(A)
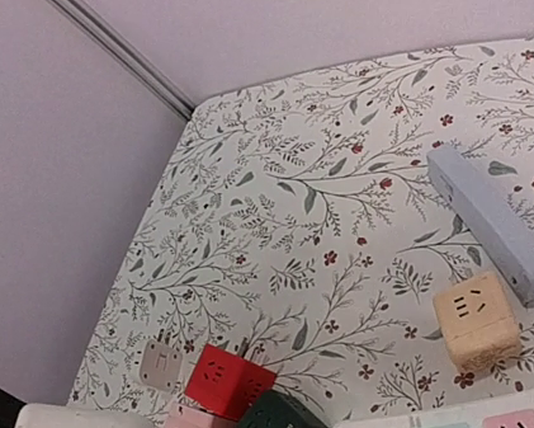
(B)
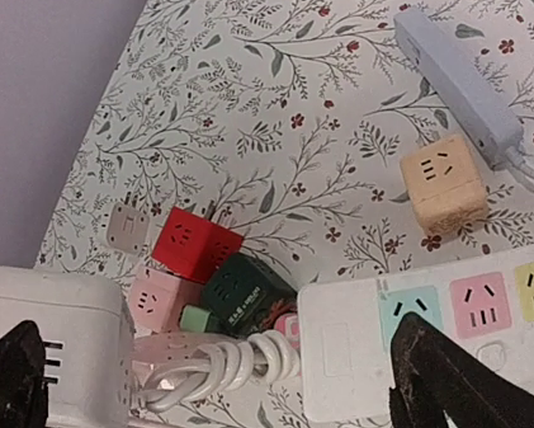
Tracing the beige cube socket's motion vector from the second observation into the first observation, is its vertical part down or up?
down
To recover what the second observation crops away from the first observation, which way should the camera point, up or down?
up
